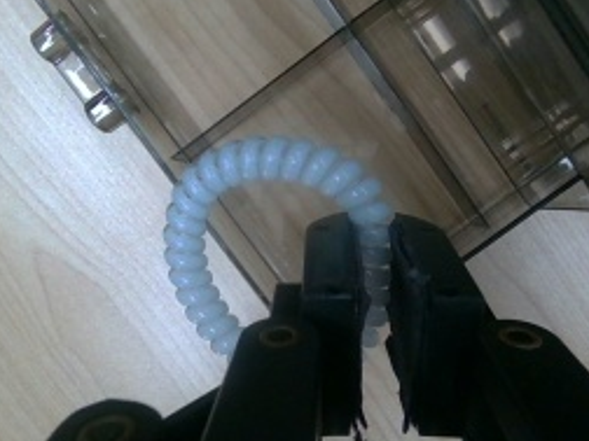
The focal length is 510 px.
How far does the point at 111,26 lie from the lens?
6.58 inches

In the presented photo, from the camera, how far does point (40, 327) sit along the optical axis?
0.574ft

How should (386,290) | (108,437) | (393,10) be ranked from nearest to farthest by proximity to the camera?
(108,437) < (386,290) < (393,10)

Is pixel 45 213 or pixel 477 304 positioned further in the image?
pixel 45 213

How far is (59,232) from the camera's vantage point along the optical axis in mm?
173

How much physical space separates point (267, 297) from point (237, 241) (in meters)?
0.022

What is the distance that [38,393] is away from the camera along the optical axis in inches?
6.95

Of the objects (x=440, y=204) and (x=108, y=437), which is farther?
(x=440, y=204)

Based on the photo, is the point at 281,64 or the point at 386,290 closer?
the point at 386,290

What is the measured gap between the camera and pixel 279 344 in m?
0.071

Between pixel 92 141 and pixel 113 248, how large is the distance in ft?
0.118

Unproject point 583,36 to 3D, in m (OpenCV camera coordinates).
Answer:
(0.056, -0.036, 0.096)

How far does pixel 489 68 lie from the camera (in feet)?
0.543

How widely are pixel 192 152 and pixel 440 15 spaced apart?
92mm

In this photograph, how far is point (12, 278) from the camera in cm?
17.4

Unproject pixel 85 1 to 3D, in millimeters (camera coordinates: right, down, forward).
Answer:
(-66, -70, 167)

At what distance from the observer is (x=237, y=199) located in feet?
0.560

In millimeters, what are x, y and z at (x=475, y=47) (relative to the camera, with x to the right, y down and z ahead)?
(60, -57, 165)

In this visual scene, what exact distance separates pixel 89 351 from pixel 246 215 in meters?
0.071

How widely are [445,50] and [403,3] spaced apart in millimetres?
20

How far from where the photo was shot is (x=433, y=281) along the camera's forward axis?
0.078 metres

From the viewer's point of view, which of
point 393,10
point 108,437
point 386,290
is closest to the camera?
point 108,437

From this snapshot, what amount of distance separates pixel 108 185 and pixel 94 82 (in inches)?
1.44
